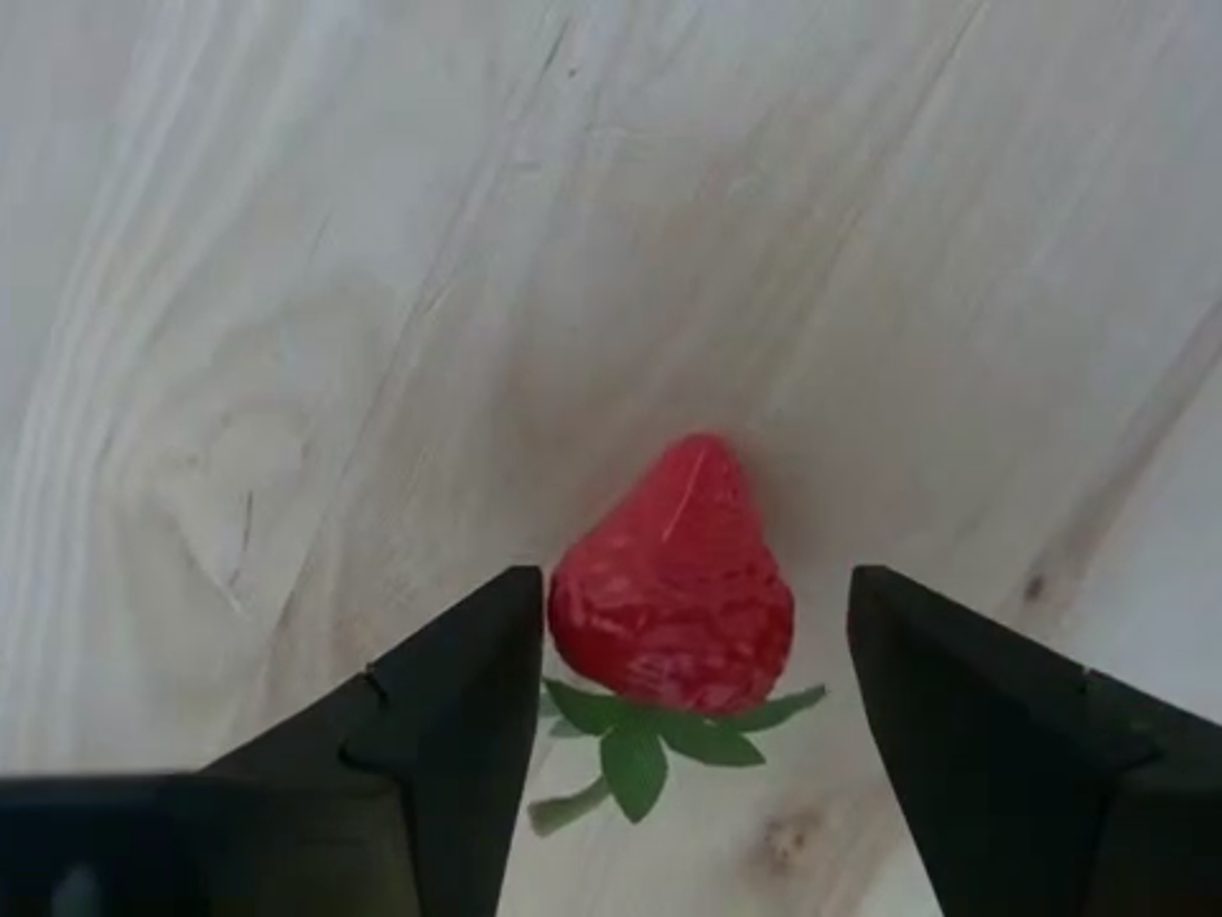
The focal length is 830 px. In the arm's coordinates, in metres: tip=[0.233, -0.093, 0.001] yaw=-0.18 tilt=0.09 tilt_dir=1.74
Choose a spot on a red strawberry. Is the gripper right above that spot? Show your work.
Red strawberry: at (670, 592)
Where the gripper would land: (703, 609)
Gap right in the picture ≈ -0.004 m
Gap up in the picture ≈ 0.007 m
Picture right, in the arm's axes = (cos(yaw), sin(yaw)) = (cos(-0.18), sin(-0.18)) = (0.984, -0.179)
Picture up, in the arm's axes = (-sin(yaw), cos(yaw)) = (0.179, 0.984)
Move = gap right · picture right + gap up · picture up = -0.004 · (0.984, -0.179) + 0.007 · (0.179, 0.984) = (-0.003, 0.008) m
Goal = tip + move = (0.233, -0.093) + (-0.003, 0.008) = (0.230, -0.085) m
Distance to move = √((-0.003)² + 0.008²) = 0.009 m
Lined up (within 0.02 m)? 0.009 < 0.02, so yes
